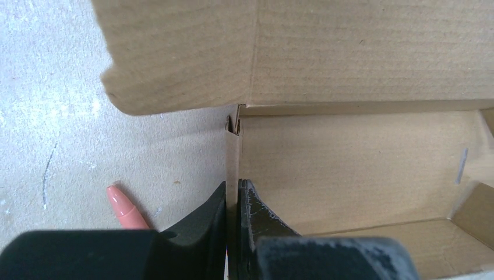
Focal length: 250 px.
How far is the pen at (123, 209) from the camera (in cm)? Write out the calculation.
True span ≈ 1.0 cm
Edge pixels: (116, 215), (132, 204)
Span in the image = √((132 − 116)² + (215 − 204)²) = 19 px
Distance from the camera = focal length × true span ÷ span in the image = 250 × 1.0 ÷ 19 = 13.2 cm
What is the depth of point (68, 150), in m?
0.129
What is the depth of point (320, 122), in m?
0.165
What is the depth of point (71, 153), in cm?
13.0
